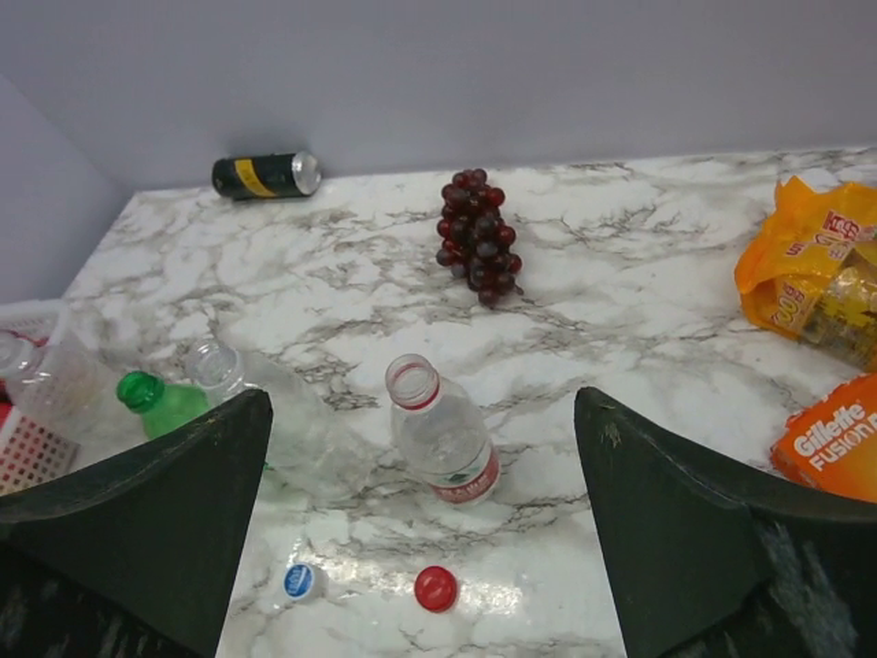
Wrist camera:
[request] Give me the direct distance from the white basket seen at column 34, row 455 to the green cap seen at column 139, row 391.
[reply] 233 millimetres
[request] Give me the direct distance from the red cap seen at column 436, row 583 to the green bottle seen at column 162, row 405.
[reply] 249 millimetres
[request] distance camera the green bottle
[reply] 410 millimetres
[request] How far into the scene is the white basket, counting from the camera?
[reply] 529 millimetres
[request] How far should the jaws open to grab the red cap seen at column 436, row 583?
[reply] 33 millimetres
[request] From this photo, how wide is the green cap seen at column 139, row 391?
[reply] 31 millimetres
